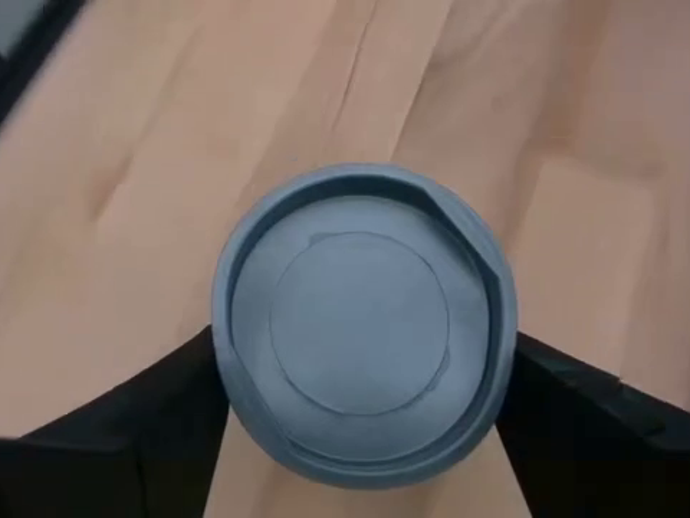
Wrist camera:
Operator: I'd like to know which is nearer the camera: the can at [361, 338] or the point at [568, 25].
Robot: the can at [361, 338]
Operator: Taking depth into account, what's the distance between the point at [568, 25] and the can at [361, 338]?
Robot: 0.166 m
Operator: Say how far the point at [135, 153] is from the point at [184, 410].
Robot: 0.124 m
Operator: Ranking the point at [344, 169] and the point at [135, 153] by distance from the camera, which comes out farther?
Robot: the point at [135, 153]
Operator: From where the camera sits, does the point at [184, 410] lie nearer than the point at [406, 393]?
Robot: yes
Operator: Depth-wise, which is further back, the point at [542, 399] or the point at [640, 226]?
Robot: the point at [640, 226]
